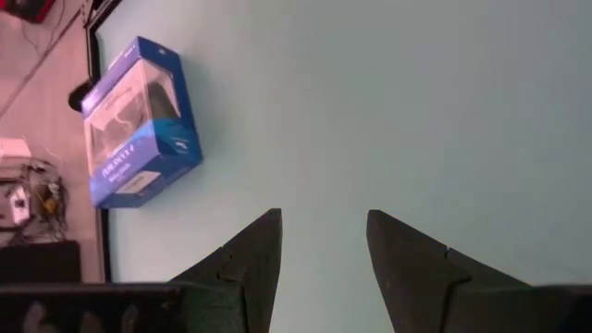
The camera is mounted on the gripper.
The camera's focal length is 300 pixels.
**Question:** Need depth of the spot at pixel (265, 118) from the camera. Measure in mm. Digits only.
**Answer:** 400

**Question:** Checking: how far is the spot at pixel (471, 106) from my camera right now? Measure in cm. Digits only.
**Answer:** 27.7

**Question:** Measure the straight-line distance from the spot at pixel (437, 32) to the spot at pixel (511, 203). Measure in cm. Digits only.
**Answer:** 18.1

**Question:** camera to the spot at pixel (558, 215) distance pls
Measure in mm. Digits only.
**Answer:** 228

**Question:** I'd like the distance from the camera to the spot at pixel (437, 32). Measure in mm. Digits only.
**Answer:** 304

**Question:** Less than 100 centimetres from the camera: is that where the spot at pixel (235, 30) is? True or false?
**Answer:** True.

